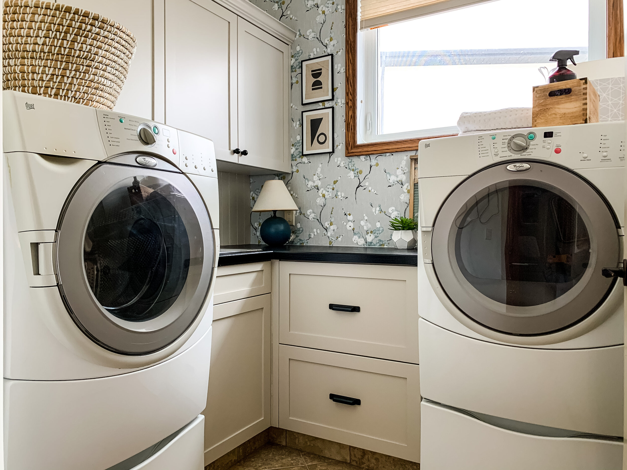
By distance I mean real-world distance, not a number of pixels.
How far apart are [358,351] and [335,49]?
1717 mm

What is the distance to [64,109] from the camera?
0.92 m

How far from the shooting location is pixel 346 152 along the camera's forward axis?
7.82 ft

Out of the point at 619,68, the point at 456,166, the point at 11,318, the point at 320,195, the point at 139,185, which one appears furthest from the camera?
the point at 320,195

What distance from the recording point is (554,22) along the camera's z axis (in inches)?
78.1

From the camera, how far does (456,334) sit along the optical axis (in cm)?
131

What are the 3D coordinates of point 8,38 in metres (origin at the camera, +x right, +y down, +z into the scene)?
(-0.76, -0.49, 1.04)

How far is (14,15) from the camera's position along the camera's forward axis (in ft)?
3.43

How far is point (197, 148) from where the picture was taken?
1256mm

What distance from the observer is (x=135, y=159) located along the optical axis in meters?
1.06

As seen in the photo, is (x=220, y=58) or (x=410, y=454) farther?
(x=220, y=58)

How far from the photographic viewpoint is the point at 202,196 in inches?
49.8

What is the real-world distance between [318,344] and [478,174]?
0.98 m

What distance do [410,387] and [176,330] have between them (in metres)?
0.94

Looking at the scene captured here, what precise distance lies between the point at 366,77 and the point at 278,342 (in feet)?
5.12

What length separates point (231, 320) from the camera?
5.58 ft

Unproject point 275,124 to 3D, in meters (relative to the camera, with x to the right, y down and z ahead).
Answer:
(-0.22, -0.64, 2.44)

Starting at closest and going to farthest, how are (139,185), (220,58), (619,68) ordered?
(139,185) → (619,68) → (220,58)

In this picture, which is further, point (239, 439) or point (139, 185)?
point (239, 439)

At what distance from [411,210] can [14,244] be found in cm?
175

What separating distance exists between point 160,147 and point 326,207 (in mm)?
1419

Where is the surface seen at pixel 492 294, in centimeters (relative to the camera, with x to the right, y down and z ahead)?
(53, 18, 124)

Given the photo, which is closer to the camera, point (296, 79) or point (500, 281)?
point (500, 281)
